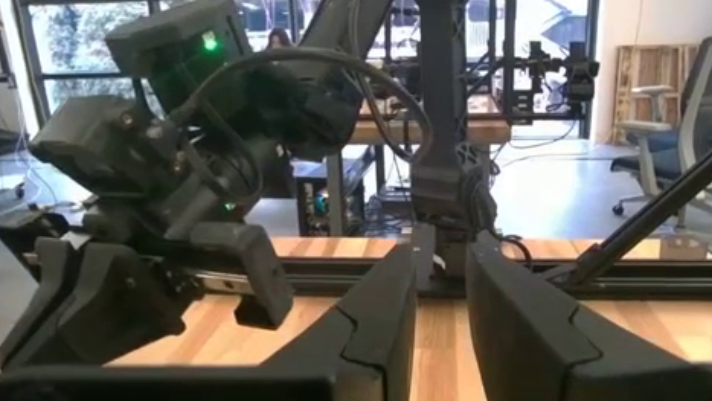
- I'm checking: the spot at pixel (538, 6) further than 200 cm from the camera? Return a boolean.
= true
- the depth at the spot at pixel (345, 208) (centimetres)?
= 199.5
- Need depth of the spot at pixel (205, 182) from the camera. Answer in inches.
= 11.2
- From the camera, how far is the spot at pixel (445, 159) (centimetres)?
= 54.2
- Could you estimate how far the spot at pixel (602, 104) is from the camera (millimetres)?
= 4168
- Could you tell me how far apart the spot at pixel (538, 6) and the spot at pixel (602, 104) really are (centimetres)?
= 105.1
